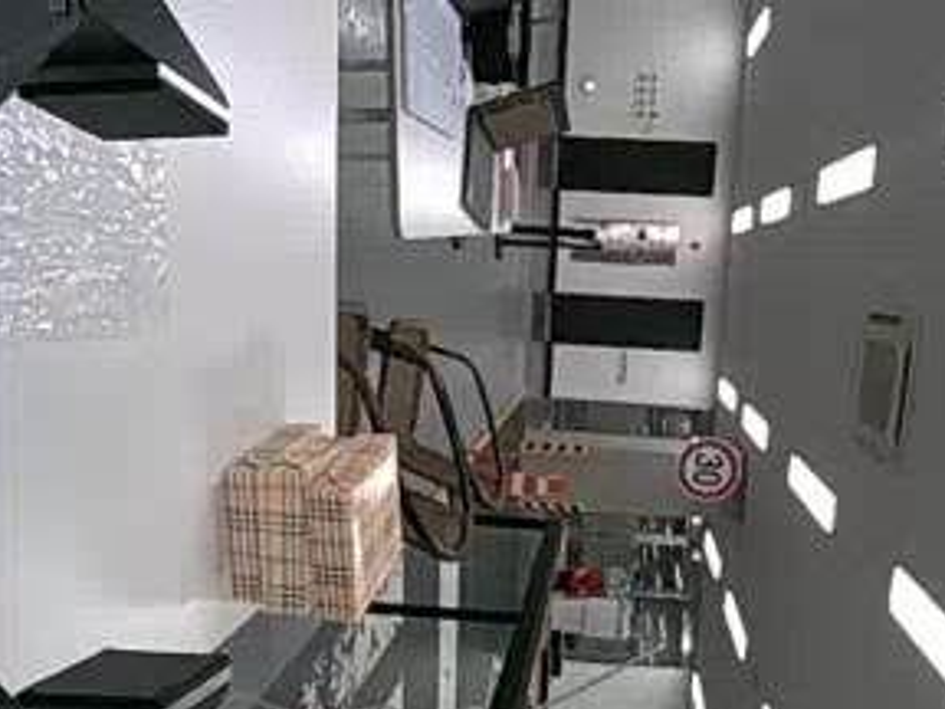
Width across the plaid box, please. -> 0.124 m or so.
